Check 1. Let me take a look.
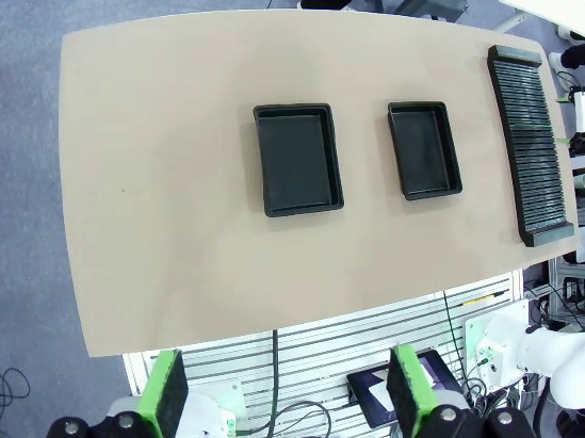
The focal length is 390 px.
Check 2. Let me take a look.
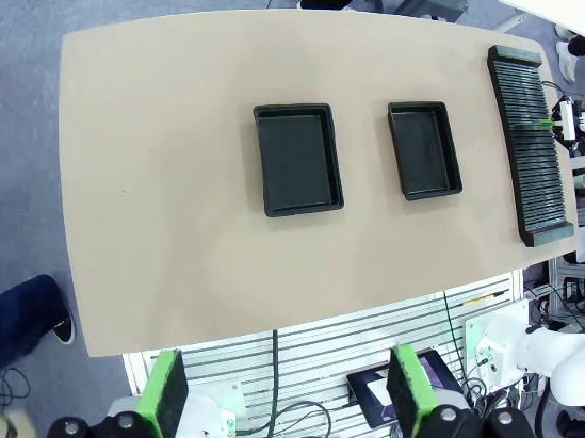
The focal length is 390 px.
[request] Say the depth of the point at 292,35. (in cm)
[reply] About 68.0 centimeters from the camera.
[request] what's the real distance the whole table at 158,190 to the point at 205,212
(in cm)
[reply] Straight line: 8.8 centimeters.
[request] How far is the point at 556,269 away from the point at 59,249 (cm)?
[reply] Around 244.1 centimeters, point to point.
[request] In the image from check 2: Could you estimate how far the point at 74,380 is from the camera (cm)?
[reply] Around 133.5 centimeters.
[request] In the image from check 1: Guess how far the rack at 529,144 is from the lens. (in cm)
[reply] Approximately 78.9 centimeters.
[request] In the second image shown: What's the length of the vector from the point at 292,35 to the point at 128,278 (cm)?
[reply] Roughly 53.4 centimeters.
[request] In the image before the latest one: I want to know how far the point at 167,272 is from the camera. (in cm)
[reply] I'd estimate 61.5 centimeters.
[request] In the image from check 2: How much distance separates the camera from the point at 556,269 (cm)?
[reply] The point at 556,269 sits about 176.1 centimeters away.
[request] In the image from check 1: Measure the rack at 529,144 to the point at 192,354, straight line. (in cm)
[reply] 90.5 centimeters
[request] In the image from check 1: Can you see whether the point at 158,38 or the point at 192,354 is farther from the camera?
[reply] The point at 192,354 is further away.
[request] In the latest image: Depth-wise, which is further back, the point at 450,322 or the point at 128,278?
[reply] That would be the point at 450,322.
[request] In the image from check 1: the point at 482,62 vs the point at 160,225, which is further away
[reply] My answer is the point at 482,62.
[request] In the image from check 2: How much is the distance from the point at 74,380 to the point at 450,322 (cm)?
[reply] Just about 145.8 centimeters.
